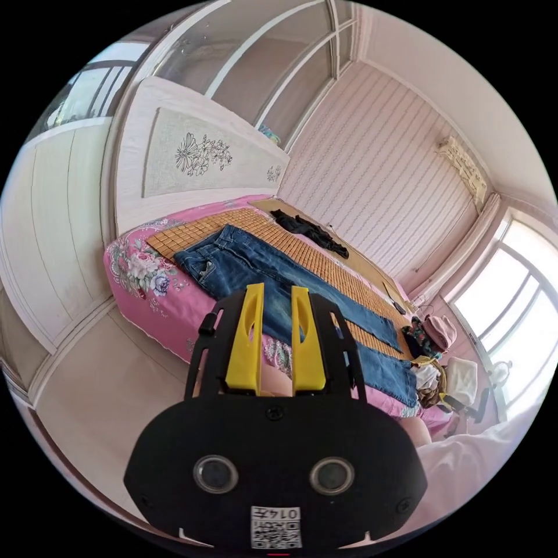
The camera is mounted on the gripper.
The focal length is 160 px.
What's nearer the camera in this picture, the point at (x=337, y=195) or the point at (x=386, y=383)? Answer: the point at (x=386, y=383)
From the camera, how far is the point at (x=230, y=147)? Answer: 0.64 m
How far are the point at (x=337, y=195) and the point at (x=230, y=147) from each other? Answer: 1.43 m
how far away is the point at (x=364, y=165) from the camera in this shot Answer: 1.41 m
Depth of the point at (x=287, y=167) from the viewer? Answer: 1.65 m
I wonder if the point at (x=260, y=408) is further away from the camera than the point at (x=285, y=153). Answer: no
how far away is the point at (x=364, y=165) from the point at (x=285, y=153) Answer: 0.90 m
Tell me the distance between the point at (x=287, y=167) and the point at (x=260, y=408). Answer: 2.15 m
